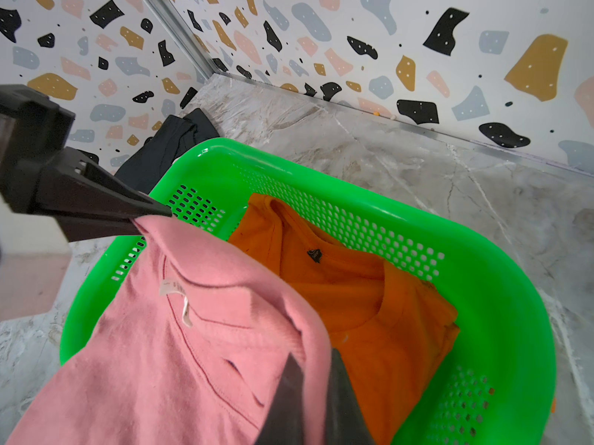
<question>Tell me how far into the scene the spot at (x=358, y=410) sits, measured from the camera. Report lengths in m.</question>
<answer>0.064</answer>
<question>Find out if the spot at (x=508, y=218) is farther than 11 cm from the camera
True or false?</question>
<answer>True.</answer>
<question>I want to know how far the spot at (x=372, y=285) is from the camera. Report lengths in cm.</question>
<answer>21.7</answer>
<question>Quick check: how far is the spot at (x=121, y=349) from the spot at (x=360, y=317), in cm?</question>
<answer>18.6</answer>
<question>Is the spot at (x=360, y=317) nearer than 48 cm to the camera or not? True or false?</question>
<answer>True.</answer>
